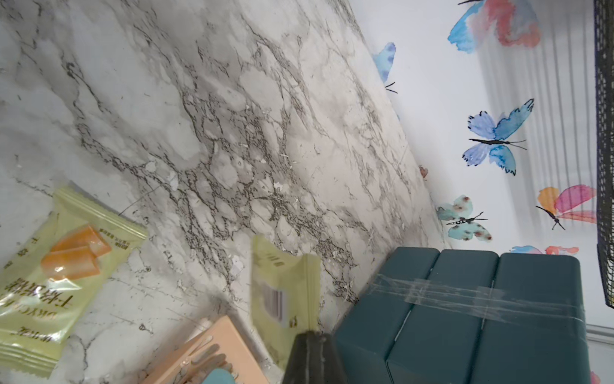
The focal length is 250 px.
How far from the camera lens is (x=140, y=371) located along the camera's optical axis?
175mm

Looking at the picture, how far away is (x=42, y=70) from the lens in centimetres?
16.0

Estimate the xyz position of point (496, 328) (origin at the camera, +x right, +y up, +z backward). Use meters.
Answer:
(0.185, -0.124, -0.237)

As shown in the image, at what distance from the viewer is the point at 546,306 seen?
9.34 inches

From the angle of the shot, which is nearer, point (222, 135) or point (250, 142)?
point (222, 135)

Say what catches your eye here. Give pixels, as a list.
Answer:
- pale yellow cookie packet [281, 297]

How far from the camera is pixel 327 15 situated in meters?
0.367

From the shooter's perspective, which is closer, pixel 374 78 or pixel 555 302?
pixel 555 302

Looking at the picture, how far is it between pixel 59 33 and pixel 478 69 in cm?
48.0

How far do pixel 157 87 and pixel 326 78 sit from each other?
218mm

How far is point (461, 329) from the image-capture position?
0.824 ft

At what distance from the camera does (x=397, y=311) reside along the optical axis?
302mm

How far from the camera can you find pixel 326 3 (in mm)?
368

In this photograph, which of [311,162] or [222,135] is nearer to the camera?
[222,135]

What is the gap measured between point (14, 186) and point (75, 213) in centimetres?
3.3

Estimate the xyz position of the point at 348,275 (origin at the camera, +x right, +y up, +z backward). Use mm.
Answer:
(59, -109, -347)

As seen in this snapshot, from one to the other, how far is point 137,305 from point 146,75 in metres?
0.161

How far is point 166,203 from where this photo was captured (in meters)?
0.199
